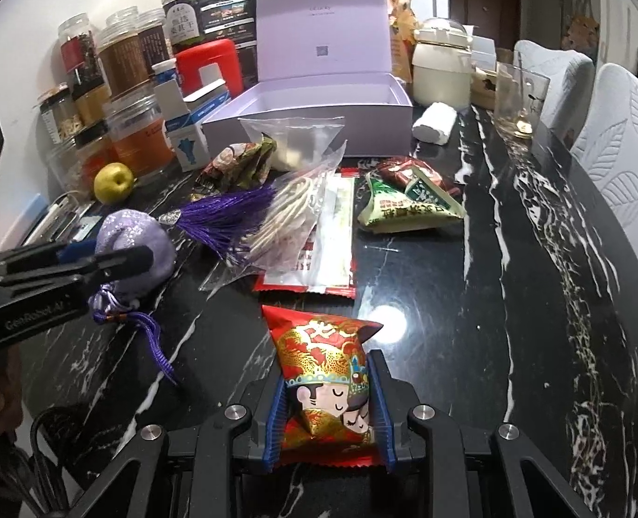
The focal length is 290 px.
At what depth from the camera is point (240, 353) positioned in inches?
5.63

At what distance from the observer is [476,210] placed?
207 mm

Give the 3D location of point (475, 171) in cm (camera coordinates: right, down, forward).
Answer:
(15.9, -9.3, 25.4)

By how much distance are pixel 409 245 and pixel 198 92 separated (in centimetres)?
29.5

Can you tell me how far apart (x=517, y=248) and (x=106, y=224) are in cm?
29.3

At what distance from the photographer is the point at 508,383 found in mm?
111

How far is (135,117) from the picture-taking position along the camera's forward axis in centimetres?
26.1

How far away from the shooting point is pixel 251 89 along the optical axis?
389 millimetres

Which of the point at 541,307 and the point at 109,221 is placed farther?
the point at 109,221

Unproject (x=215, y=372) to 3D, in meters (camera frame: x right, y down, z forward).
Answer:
(-0.055, 0.059, 0.136)

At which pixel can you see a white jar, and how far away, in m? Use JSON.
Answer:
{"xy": [443, 71], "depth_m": 0.333}

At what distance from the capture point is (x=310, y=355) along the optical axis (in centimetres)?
9.3

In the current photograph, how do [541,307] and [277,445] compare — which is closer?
[277,445]

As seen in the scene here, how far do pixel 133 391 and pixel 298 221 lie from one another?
14.1cm

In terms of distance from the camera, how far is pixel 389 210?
0.609 feet

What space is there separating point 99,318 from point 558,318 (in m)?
0.30

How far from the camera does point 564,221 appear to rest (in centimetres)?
19.1

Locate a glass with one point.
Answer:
(520, 98)

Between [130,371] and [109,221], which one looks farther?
[109,221]
